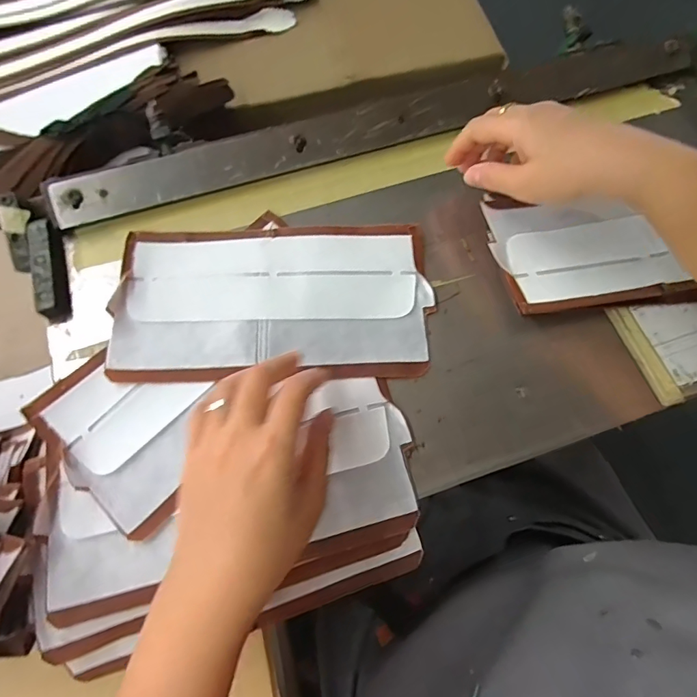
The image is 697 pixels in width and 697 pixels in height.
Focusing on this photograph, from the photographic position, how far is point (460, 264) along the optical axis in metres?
0.364

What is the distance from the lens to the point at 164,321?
0.342 meters

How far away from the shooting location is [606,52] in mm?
423

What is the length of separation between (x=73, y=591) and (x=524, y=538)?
0.329m

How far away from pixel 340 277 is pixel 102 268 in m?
0.187

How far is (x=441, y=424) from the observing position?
0.325 meters

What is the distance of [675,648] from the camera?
0.185m

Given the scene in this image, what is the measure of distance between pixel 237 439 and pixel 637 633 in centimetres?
19.6

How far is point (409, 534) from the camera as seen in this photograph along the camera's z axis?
300 mm

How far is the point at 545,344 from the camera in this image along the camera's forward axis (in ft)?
1.131

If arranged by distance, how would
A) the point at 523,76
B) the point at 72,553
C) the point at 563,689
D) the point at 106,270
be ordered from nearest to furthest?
the point at 563,689, the point at 72,553, the point at 106,270, the point at 523,76

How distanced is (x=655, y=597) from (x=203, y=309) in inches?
12.42

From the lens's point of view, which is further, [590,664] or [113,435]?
[113,435]

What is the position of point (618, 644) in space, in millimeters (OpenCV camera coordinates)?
(113, 124, 194)

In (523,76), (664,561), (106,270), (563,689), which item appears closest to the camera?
(563,689)

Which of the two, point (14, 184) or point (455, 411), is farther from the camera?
point (14, 184)

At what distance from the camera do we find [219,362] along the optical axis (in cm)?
33.3

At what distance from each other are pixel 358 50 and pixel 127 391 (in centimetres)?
57.0

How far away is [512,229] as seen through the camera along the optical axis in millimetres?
364

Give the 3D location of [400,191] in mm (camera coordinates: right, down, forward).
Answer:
(44, -131, 389)

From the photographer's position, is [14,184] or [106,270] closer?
[106,270]

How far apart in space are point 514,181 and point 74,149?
1.492 ft

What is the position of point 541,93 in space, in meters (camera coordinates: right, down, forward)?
(0.173, -0.228, 0.415)
